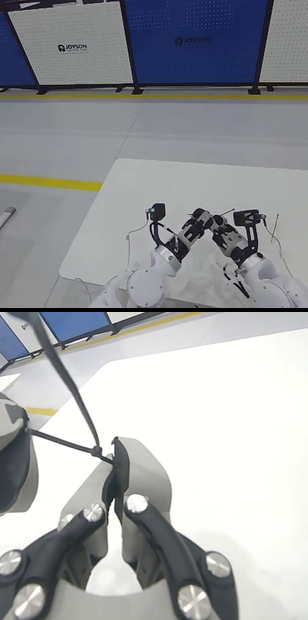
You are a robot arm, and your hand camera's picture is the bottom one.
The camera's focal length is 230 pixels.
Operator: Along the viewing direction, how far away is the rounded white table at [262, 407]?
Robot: approx. 30.1 centimetres
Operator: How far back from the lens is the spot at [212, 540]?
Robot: approx. 22.5 centimetres
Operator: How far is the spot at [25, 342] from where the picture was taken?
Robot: approx. 356.7 centimetres
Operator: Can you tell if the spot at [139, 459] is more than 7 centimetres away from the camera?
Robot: yes
